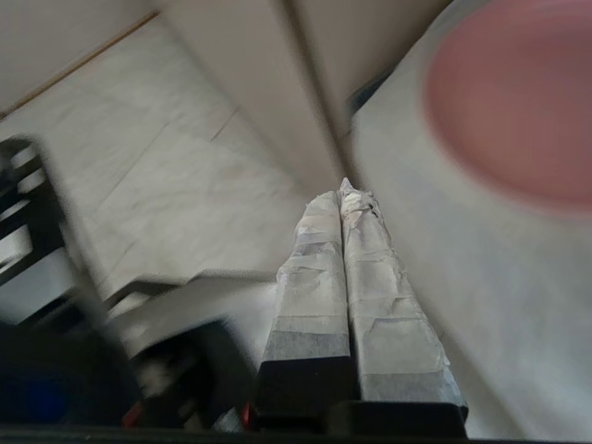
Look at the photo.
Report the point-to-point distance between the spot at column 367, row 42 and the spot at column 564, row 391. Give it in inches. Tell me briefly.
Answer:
About 11.7 inches apart.
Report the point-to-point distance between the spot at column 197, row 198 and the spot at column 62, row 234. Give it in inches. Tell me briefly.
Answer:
About 24.4 inches apart.
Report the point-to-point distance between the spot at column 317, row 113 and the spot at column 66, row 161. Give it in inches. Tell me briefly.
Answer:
About 47.1 inches apart.
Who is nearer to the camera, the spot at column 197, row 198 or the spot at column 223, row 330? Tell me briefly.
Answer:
I'd say the spot at column 223, row 330.
